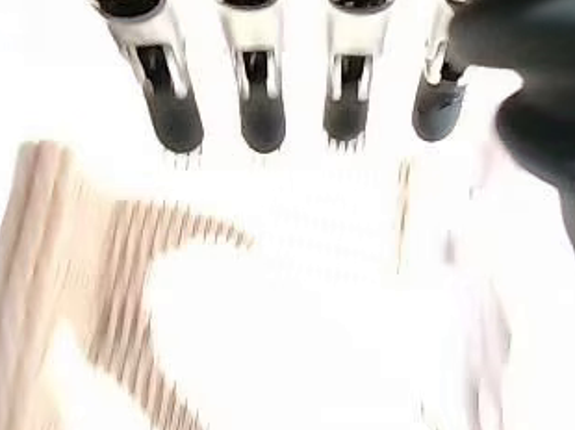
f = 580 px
The nearer to the camera, of the spot at pixel column 368, row 26 and the spot at pixel column 499, row 10, is the spot at pixel column 499, row 10.
The distance from the camera to the spot at pixel column 531, row 156 is 67mm.
The actual distance between the spot at pixel column 527, row 8 and the spot at pixel column 499, row 10 is close to 3mm.
The camera is separated from the spot at pixel column 553, row 180 by 66mm.
Judging by eye, the spot at pixel column 574, row 13 is 54mm from the camera.
In this image, the depth of the spot at pixel column 527, row 8 is roughly 57mm.
